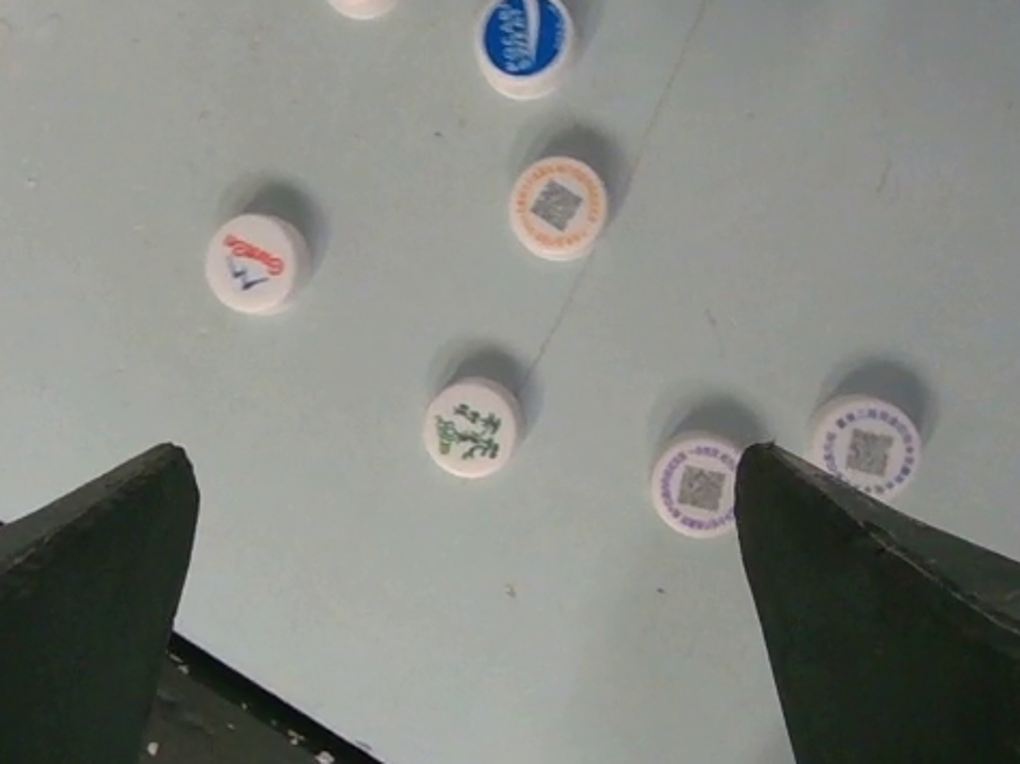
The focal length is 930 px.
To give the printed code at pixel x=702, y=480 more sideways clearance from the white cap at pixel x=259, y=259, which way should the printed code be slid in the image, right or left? Right.
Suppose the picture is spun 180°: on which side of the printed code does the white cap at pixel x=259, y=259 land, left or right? Right.
